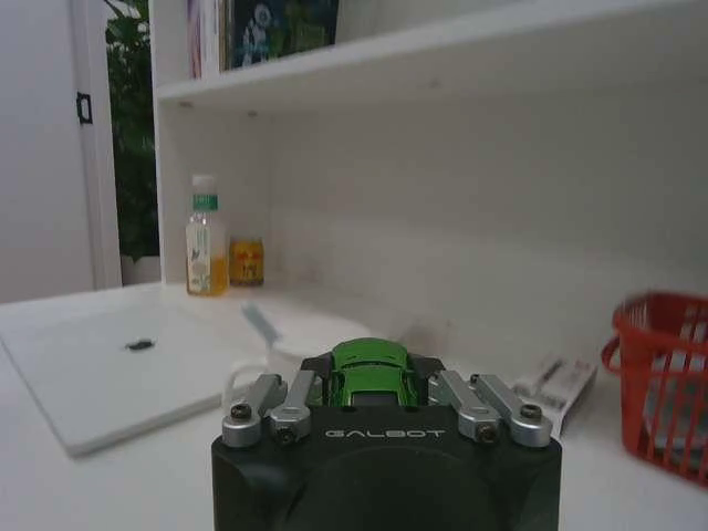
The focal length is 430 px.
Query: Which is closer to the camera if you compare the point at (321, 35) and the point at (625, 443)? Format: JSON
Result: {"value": "point at (625, 443)"}
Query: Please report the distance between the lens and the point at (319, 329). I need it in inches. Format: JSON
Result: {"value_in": 24}
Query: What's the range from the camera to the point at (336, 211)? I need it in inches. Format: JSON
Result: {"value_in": 32}
